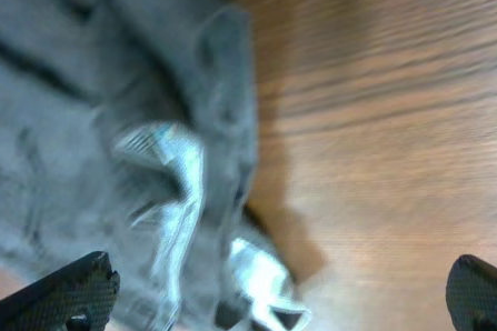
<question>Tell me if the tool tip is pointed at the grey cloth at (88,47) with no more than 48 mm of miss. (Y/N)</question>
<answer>N</answer>
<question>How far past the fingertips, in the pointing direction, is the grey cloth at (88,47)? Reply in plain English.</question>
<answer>The along-axis distance from the fingertips to the grey cloth at (88,47) works out to 95 mm.</answer>
